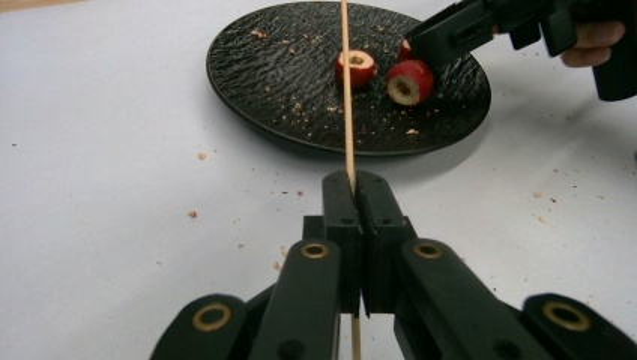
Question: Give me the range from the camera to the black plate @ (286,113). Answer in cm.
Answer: ~20.7 centimetres

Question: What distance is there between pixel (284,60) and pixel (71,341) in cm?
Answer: ~21.6 centimetres

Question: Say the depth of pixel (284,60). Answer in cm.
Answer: ~25.6 centimetres

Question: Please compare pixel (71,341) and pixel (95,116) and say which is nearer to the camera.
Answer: Pixel (71,341)

